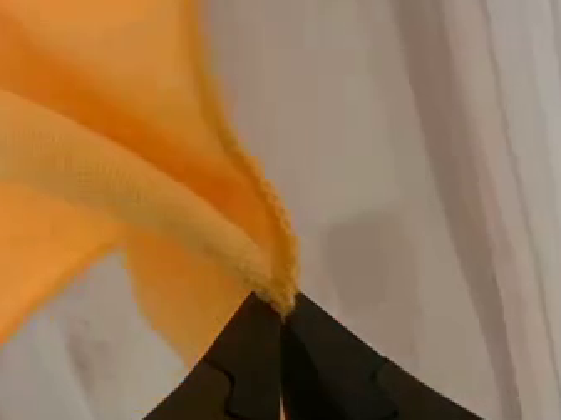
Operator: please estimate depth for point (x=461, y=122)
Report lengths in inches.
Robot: 11.8in
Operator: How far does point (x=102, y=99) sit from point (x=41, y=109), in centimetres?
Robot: 2.8cm
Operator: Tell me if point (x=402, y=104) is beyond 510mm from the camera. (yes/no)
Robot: no
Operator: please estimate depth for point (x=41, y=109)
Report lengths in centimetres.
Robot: 23.3cm
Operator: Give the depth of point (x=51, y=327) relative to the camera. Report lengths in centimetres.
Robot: 25.4cm
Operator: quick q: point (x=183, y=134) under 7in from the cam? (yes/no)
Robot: no
